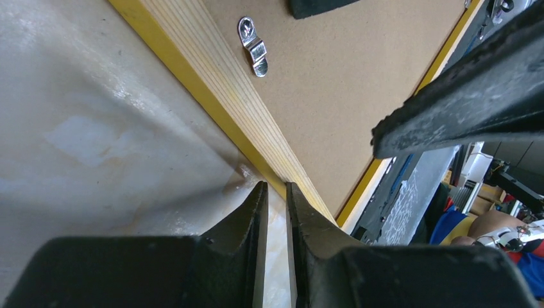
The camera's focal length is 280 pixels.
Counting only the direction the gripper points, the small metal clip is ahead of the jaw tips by 1.0 in.
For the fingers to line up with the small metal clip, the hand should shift 0.4 in left.
